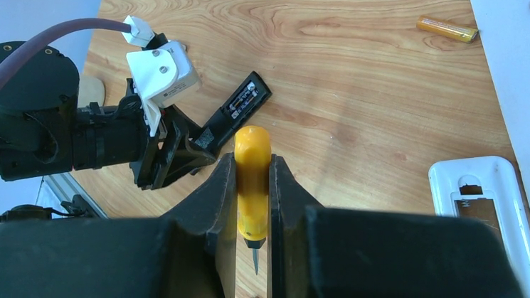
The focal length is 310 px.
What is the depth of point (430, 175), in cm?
22.3
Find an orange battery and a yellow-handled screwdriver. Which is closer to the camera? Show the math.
Orange battery: at (461, 33), depth ≈ 22.5 cm
Yellow-handled screwdriver: at (253, 145), depth ≈ 12.6 cm
Compare the depths: 12.6 < 22.5
Answer: yellow-handled screwdriver
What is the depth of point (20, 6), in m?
0.619
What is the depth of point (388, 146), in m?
0.257
